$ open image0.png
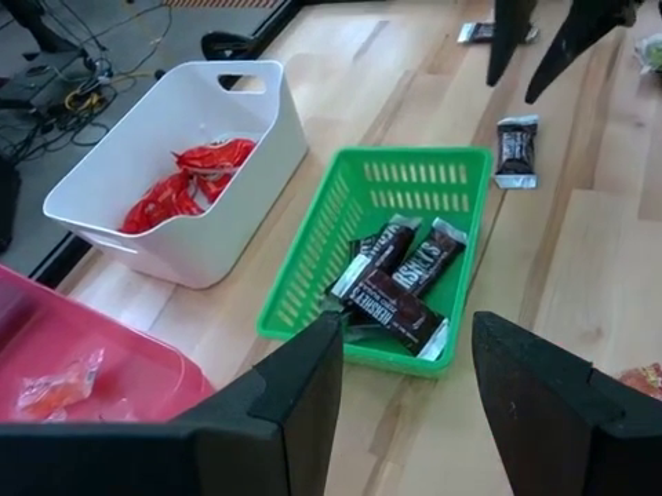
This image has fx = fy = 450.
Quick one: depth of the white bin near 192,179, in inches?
around 17.5 in
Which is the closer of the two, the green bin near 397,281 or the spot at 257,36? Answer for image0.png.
the green bin near 397,281
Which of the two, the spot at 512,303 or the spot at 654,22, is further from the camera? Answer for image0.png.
the spot at 654,22
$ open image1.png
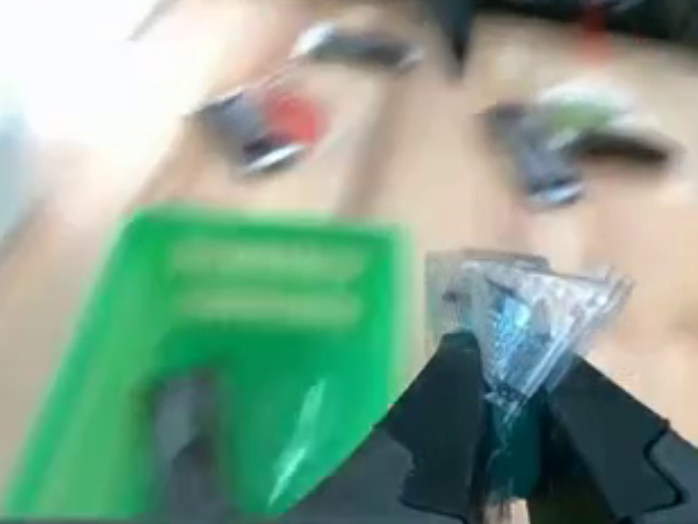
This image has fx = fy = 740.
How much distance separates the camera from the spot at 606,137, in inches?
around 17.4 in
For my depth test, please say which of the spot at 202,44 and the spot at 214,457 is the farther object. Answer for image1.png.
the spot at 202,44
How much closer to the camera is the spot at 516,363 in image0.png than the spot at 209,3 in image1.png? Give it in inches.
18.1 in
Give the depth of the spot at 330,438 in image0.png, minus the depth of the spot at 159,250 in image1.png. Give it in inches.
-8.7 in
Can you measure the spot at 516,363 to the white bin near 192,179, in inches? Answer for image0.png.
around 16.2 in
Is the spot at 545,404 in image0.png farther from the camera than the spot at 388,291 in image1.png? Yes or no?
no
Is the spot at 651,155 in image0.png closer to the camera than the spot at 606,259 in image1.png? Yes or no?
yes
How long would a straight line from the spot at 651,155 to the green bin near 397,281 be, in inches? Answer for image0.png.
around 8.2 in
